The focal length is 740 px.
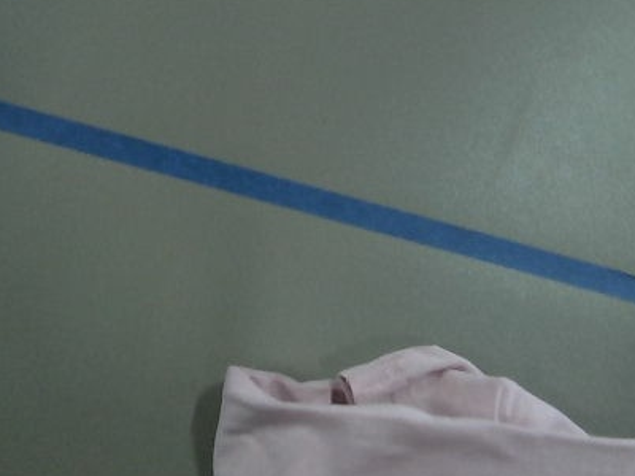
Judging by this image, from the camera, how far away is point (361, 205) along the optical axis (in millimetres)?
253

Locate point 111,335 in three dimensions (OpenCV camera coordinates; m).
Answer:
(-0.063, 0.030, 0.224)

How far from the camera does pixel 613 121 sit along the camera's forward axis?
11.12 inches

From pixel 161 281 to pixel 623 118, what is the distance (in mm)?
181

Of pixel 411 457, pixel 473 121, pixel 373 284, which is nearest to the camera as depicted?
pixel 411 457

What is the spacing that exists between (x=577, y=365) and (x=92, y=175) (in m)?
0.172

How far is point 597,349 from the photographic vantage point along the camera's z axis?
0.825 ft

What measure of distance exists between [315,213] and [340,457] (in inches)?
3.19

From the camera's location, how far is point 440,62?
10.96 inches

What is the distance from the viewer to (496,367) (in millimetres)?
242

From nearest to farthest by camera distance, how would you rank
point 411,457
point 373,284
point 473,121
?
point 411,457, point 373,284, point 473,121

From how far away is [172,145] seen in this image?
24.9 cm

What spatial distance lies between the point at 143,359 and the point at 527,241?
13.6 centimetres

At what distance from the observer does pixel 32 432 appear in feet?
0.693

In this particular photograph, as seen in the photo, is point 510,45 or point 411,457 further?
point 510,45

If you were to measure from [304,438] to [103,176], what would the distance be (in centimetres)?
10.6

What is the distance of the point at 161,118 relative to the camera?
25.2 centimetres

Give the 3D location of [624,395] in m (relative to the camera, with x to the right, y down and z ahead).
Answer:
(0.102, 0.053, 0.247)

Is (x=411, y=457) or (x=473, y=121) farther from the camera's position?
(x=473, y=121)

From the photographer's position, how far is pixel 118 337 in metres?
0.224

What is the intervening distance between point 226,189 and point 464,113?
0.301 ft

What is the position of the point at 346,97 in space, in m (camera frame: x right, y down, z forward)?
(0.010, -0.050, 0.266)

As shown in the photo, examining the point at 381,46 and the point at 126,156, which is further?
the point at 381,46
